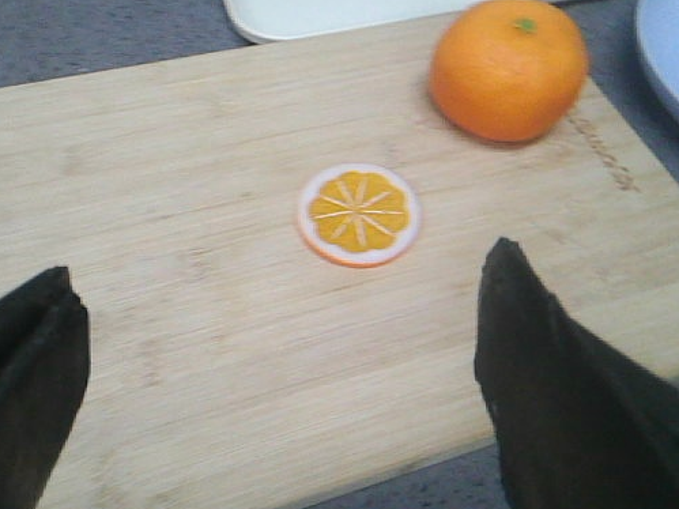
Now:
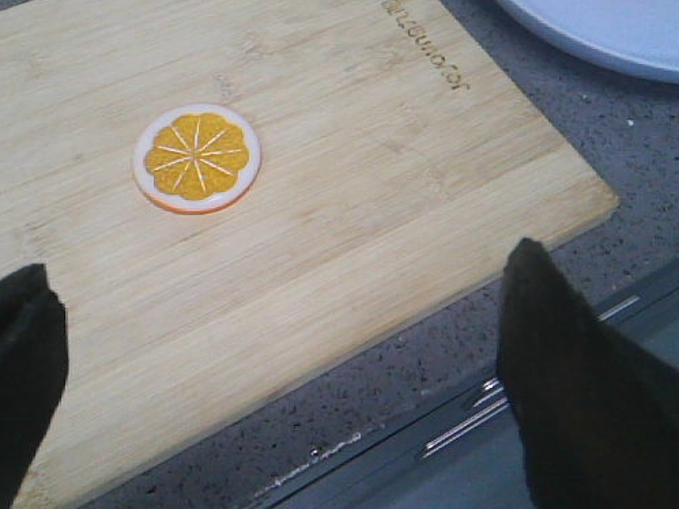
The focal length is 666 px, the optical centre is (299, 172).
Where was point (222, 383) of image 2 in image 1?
[361, 440]
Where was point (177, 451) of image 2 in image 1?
[308, 500]
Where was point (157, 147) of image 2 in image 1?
[321, 197]
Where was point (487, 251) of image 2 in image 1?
[653, 362]
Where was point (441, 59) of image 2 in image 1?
[611, 159]
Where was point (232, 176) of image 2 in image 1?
[390, 236]
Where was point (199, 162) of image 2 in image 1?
[359, 218]
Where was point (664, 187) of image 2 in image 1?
out of view
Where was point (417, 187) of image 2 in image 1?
[579, 282]
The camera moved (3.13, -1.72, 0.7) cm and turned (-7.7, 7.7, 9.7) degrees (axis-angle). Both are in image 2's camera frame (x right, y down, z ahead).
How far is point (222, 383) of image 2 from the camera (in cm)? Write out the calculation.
Same point in image 1: (361, 440)
Lens distortion: small
Corrected for the turn = (361, 440) rotated by (7.7, -7.7, -9.7) degrees = (306, 334)
Parallax in x = 306 - 222 = 84 px
Pixels from centre = 306 - 299 = 7 px
Depth = (focal length * move right - pixels from centre * move ahead) / parallax = (666 * 3.13 - 7 * 0.7) / 84 = (2084.58 - 4.9) / 84 = 2079.68 / 84 = 24.8 cm
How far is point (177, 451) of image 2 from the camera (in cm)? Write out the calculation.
Same point in image 1: (308, 500)
Lens distortion: small
Corrected for the turn = (308, 500) rotated by (7.7, -7.7, -9.7) degrees = (266, 397)
Parallax in x = 266 - 177 = 89 px
Pixels from centre = 266 - 299 = -33 px
Depth = (focal length * move right - pixels from centre * move ahead) / parallax = (666 * 3.13 - (-33) * 0.7) / 89 = (2084.58 - (-23.1)) / 89 = 2107.68 / 89 = 23.7 cm
